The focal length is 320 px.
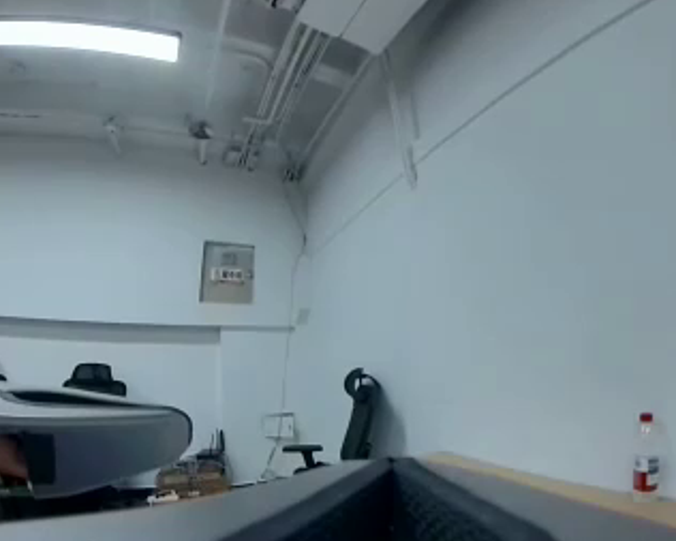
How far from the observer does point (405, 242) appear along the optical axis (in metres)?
1.61

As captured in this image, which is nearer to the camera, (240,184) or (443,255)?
(443,255)

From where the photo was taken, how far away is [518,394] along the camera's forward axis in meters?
0.91

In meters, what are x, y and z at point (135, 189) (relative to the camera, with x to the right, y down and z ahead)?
(-1.792, -0.724, 2.693)

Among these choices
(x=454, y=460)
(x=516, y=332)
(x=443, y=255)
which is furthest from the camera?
(x=443, y=255)

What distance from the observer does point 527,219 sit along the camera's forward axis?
96.4 cm

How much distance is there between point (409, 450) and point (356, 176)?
1769 millimetres

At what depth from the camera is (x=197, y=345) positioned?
2.66m

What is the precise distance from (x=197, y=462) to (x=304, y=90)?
3.01 meters

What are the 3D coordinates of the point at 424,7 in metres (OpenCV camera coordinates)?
(0.480, -1.699, 1.721)

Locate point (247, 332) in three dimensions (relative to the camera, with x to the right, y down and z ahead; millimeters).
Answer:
(-808, 535, 2819)

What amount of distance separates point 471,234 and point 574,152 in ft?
1.62

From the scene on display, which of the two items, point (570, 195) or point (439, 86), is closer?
point (570, 195)

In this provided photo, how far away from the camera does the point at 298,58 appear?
6.606ft

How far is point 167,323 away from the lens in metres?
2.57

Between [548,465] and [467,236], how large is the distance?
89.0 cm

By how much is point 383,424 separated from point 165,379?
75.00 inches

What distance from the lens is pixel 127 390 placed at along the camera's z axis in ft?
7.77

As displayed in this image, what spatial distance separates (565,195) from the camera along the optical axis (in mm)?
837

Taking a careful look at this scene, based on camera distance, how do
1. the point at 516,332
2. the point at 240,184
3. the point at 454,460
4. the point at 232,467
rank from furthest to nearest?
1. the point at 240,184
2. the point at 232,467
3. the point at 454,460
4. the point at 516,332

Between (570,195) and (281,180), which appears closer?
(570,195)

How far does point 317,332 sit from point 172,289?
1280mm

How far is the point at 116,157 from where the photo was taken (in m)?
2.66
